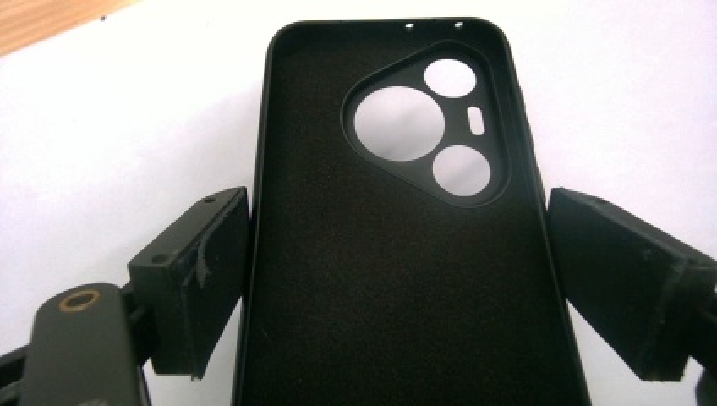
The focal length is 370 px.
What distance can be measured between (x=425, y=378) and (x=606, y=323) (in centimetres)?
3.9

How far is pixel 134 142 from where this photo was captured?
165 mm

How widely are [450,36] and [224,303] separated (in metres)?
0.100

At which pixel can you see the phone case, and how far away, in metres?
[398,246], 0.091 metres

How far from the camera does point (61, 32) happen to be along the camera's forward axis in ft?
0.650

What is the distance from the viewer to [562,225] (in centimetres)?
8.8

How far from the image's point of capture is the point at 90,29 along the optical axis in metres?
0.197

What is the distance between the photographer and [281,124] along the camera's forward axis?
104 millimetres

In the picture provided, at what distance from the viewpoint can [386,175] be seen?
3.91 inches

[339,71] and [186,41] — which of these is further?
[186,41]

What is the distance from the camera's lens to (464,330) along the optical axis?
0.083 m

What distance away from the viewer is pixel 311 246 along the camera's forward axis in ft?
0.300

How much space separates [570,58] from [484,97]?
0.127m

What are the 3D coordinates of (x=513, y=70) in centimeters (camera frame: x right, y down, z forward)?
(4.4, -3.8, 10.4)

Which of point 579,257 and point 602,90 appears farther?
point 602,90

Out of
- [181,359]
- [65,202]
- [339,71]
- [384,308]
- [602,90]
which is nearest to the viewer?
[181,359]

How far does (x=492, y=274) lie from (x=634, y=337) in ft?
0.095

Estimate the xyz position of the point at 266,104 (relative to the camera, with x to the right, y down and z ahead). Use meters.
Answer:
(-0.026, -0.028, 0.104)
